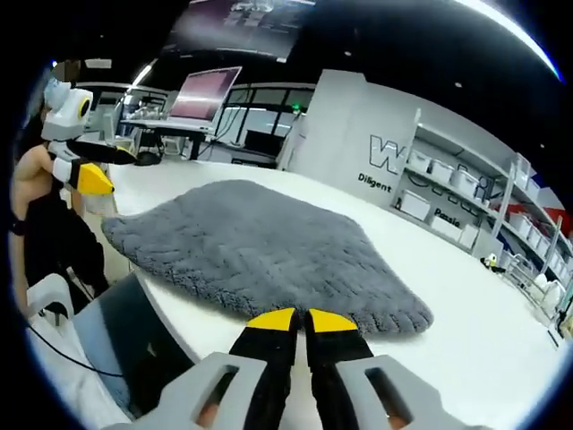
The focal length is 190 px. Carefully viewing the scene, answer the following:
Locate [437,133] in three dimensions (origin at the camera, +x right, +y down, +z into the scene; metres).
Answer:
(1.667, -1.084, 1.612)

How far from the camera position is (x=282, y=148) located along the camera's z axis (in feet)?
8.90

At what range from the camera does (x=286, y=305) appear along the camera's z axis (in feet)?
0.41

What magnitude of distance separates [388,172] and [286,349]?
114.34 inches

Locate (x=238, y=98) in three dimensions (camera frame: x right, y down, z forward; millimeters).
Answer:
(-1582, -3360, 4075)

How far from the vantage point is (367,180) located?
2.68 m

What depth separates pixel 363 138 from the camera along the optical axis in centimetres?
258.6

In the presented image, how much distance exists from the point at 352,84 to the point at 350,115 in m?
0.57

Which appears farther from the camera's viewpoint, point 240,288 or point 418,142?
point 418,142

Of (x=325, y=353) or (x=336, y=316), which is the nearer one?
(x=325, y=353)

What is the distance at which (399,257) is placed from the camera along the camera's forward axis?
337 millimetres

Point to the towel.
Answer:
(260,242)

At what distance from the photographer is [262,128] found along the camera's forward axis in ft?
12.78

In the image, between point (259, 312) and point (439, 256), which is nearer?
point (259, 312)

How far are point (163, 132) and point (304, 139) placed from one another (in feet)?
8.82

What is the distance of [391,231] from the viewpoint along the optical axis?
54.9 centimetres

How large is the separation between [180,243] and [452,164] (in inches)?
123.34

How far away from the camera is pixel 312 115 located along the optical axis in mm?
2692
